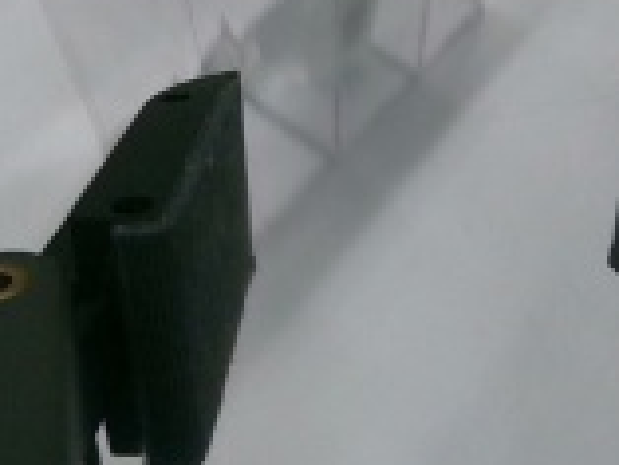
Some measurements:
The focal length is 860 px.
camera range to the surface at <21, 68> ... 0.282 m
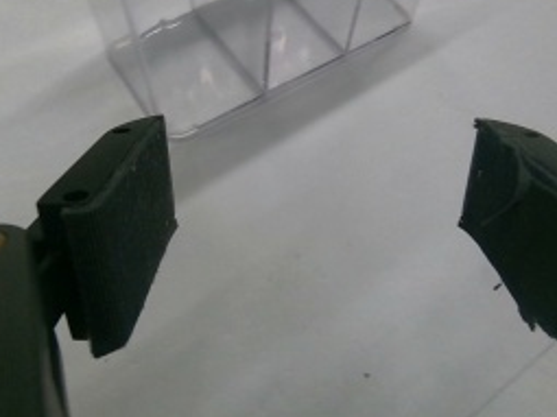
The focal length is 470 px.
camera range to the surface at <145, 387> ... 0.141 m
